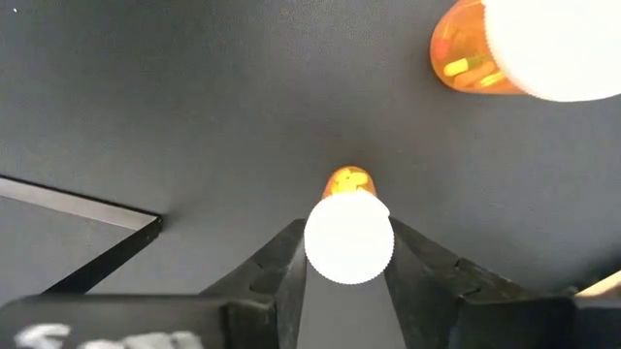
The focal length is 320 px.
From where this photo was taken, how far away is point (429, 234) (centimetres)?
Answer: 15.0 cm
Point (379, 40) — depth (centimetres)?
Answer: 13.3 cm
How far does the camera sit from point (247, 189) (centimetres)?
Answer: 15.3 cm
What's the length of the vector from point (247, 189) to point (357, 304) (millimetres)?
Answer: 82 mm
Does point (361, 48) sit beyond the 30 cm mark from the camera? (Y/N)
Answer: N
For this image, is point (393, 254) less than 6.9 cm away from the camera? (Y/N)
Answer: N
